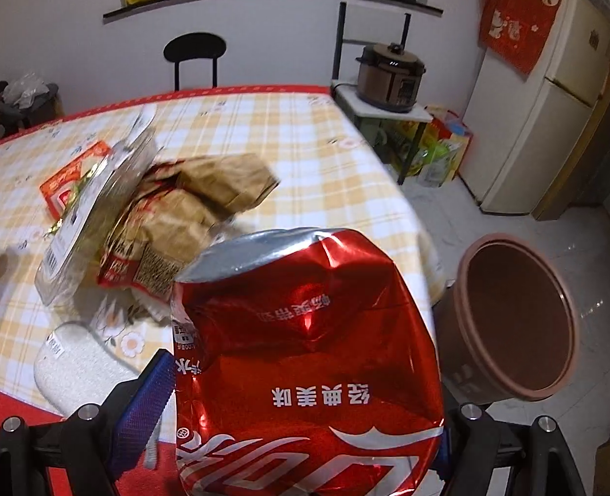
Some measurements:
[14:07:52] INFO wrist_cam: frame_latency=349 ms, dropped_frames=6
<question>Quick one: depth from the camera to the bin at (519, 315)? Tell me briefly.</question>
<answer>Around 44.6 cm.</answer>
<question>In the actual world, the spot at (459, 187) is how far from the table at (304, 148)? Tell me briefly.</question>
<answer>Just about 150.3 cm.</answer>
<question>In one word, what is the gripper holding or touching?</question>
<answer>Packaging</answer>
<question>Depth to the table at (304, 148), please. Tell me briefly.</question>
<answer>Roughly 43.1 cm from the viewpoint.</answer>
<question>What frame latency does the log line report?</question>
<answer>349 ms</answer>
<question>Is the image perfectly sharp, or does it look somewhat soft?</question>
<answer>The image looks somewhat soft and a little grainy.</answer>
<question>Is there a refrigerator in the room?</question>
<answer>Yes, there is a white refrigerator on the right side in the background.</answer>
